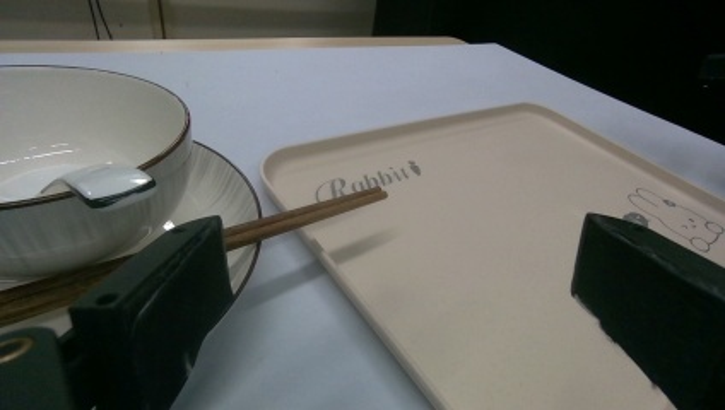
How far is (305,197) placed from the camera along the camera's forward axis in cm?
25.1

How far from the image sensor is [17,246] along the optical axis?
11.9cm

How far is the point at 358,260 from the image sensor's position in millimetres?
216

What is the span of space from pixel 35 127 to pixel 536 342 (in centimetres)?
27.6

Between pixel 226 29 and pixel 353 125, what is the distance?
149.9 centimetres

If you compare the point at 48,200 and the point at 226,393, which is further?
the point at 226,393

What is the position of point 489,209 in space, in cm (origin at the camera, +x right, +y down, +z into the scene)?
(9.6, 0.3, 28.1)

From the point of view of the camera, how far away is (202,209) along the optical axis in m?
0.211

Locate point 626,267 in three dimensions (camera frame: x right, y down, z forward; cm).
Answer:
(5.4, 1.3, 7.5)

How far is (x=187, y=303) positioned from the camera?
71mm

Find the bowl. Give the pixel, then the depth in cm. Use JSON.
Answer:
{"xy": [76, 154], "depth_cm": 18.6}

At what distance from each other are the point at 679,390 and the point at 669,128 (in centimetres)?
60.8

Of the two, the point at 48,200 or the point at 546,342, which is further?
the point at 546,342

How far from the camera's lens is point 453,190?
0.958 feet

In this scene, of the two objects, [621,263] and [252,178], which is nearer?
[621,263]

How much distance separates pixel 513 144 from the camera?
378 millimetres

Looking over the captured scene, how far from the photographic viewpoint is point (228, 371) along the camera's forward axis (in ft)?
0.513

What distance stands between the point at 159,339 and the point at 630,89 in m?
0.978
